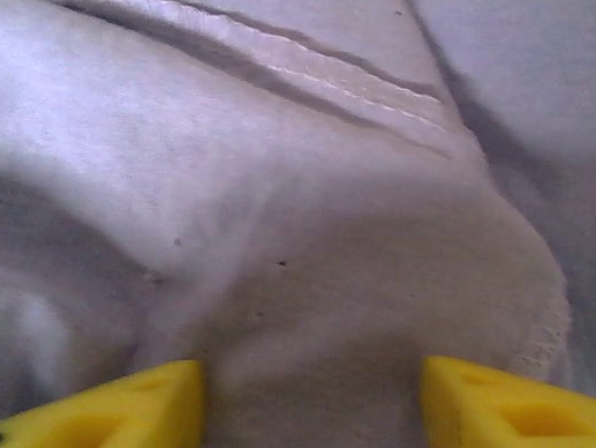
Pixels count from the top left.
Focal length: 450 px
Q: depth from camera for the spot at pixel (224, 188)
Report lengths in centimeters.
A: 8.9 cm from the camera.
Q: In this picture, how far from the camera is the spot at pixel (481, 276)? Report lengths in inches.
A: Its depth is about 3.7 in.
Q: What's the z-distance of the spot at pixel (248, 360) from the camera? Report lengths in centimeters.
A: Roughly 9.1 cm.
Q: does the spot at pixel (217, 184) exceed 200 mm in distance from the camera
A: No.
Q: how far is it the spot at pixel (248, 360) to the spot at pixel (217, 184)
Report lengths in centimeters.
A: 3.6 cm or so.
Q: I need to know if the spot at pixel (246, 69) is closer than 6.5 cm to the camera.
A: No.
